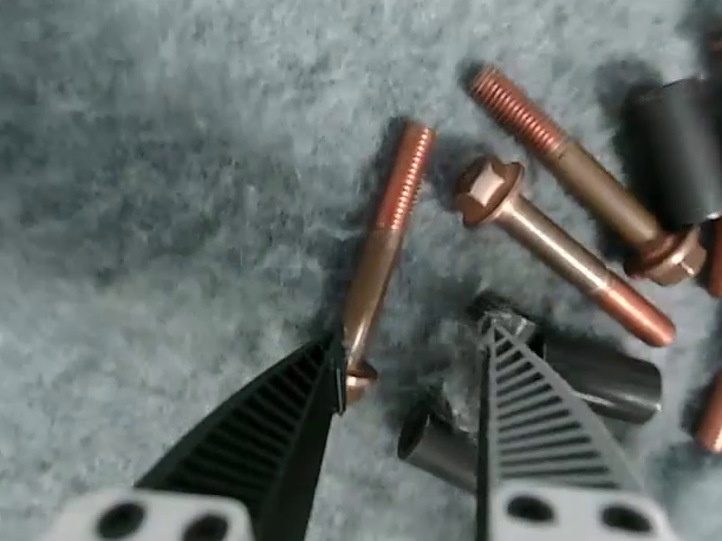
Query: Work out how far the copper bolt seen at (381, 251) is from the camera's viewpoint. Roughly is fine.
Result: about 14 centimetres
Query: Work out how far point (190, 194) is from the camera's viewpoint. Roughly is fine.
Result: about 14 centimetres
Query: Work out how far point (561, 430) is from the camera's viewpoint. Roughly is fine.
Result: about 9 centimetres
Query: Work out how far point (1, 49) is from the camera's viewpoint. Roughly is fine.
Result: about 14 centimetres
